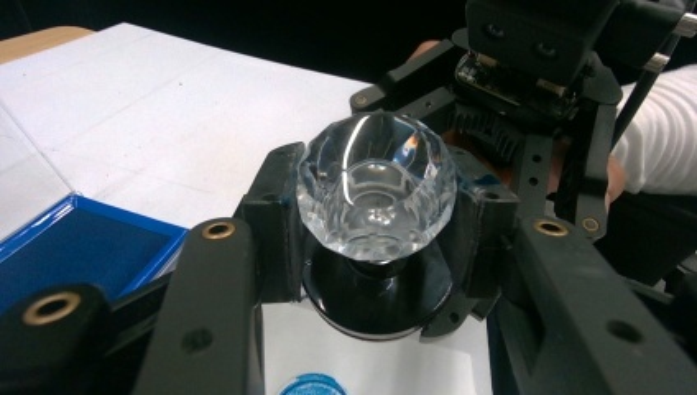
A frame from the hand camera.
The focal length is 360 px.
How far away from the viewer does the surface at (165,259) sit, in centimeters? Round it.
It's 20cm away.
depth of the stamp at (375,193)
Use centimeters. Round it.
8cm from the camera.
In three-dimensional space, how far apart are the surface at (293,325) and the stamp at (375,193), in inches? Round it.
It comes to 6in.
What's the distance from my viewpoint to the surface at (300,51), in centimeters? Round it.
The camera is 72cm from the surface at (300,51).
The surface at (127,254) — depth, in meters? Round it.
Somewhere near 0.20m.
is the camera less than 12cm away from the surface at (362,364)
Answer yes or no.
No.
